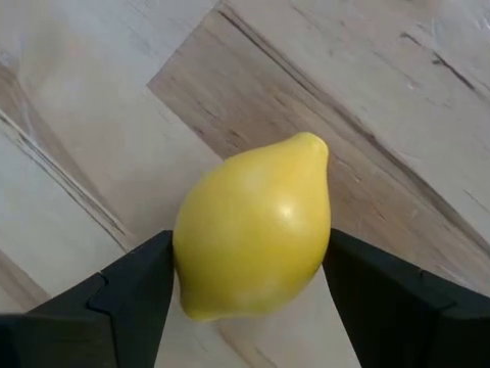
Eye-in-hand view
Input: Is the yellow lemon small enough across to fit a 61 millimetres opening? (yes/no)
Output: yes
